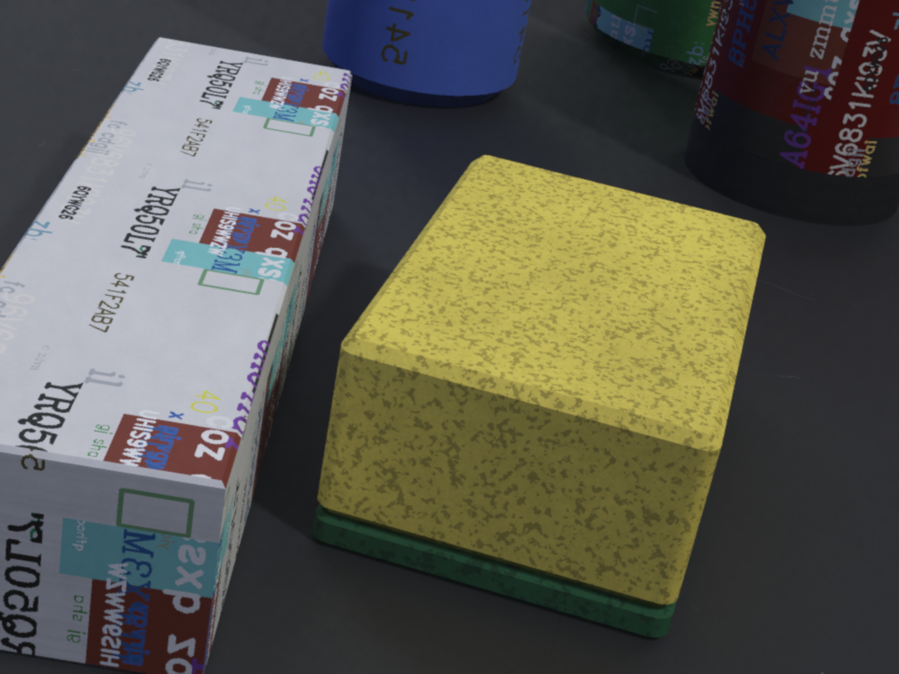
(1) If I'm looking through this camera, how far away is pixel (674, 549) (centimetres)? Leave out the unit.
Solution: 26.9
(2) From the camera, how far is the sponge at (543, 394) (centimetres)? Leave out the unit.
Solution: 26.4
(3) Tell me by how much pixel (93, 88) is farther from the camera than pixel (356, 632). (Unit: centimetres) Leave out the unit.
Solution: 19.2
